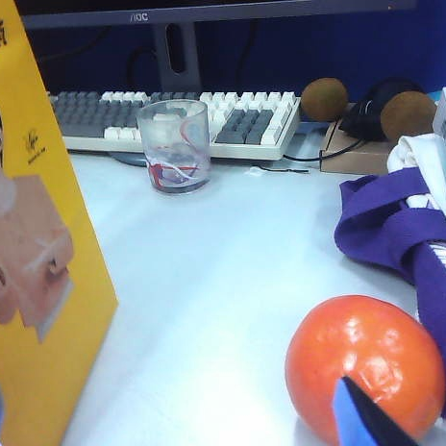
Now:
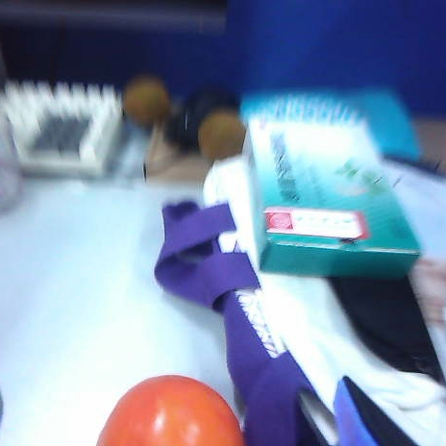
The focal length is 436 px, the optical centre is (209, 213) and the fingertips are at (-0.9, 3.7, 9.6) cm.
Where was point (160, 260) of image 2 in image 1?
[340, 223]
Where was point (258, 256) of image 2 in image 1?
out of view
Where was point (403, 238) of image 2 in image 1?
out of view
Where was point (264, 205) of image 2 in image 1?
out of view
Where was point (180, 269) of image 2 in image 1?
[361, 235]
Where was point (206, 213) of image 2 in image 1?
[392, 175]
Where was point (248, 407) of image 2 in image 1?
out of view
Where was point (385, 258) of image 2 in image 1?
out of view
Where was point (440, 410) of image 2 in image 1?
out of view
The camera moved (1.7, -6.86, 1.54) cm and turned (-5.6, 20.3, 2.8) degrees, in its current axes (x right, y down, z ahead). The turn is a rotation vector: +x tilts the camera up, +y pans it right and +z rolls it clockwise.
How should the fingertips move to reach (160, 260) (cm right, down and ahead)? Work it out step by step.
Same point in image 1: (340, 223)
Lens distortion: small
Without the rotation = (340, 223) rotated by (5.6, -20.3, -2.8) degrees = (181, 178)
Parallax in y = 178 - 260 = -82 px
Pixels from centre = 178 - 213 = -35 px
Depth = (focal length * move down - pixels from centre * move ahead) / parallax = (436 * (-6.86) - (-35) * 1.54) / (-82) = (-2990.96 - (-53.9)) / (-82) = -2937.06 / (-82) = 35.8 cm
Right of the camera = (x - centre x) * depth / focal length = (160 - 209) * 35.8 / 436 = -4.0 cm
Down from the camera = (y - centre y) * depth / focal length = (260 - 213) * 35.8 / 436 = 3.9 cm
From the fingertips = (right, down, depth) - fingertips = (-4.0, 3.9, 35.8) - (-0.9, 3.7, 9.6) = (-3.1, 0.2, 26.2) cm
Between the fingers? no
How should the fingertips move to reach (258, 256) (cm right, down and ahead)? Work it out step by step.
Same point in image 1: out of view, so can't triangulate
Estimated depth ≈ 31.9 cm
Right of the camera = (x - centre x) * depth / focal length = (258 - 209) * 31.9 / 436 = 3.6 cm
Down from the camera = (y - centre y) * depth / focal length = (256 - 213) * 31.9 / 436 = 3.1 cm
From the fingertips = (right, down, depth) - fingertips = (3.6, 3.1, 31.9) - (-0.9, 3.7, 9.6) = (4.5, -0.6, 22.3) cm
Between the fingers? no
